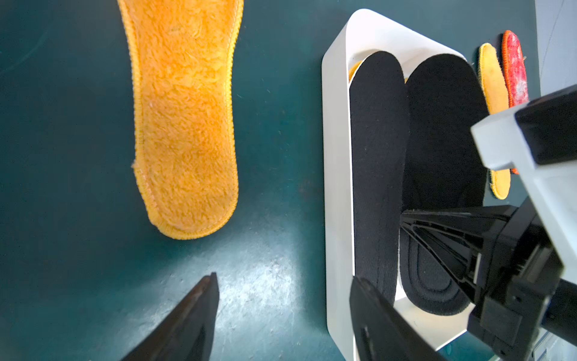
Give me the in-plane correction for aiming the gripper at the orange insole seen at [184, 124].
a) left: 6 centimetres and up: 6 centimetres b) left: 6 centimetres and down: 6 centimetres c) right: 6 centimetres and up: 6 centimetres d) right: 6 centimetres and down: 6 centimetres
a) left: 6 centimetres and up: 6 centimetres
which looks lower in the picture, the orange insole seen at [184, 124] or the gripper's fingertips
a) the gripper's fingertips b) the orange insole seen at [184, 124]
a) the gripper's fingertips
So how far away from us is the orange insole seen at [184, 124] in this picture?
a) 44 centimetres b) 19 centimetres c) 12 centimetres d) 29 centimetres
c) 12 centimetres
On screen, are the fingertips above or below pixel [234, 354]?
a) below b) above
b) above
